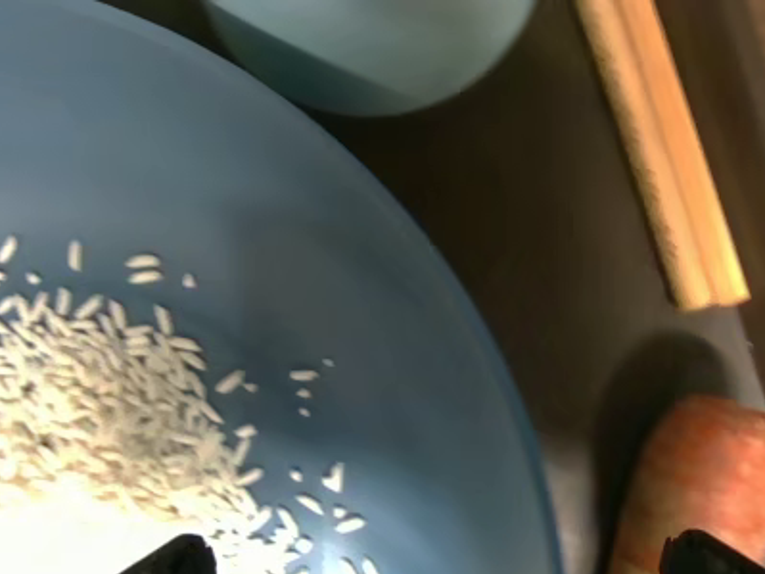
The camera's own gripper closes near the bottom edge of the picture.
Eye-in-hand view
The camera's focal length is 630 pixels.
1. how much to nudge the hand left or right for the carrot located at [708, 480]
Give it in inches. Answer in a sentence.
It comes to 2.0 inches to the right.
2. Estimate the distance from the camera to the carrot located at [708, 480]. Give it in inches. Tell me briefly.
4.5 inches or so.
